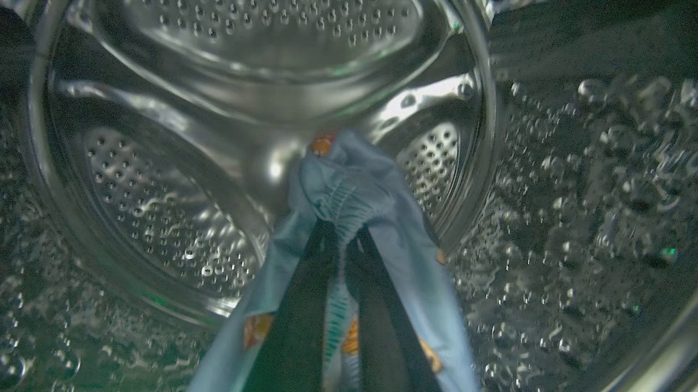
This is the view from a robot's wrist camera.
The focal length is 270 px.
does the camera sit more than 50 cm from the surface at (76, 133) No.
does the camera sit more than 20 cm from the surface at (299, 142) Yes.
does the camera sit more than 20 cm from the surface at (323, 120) Yes.
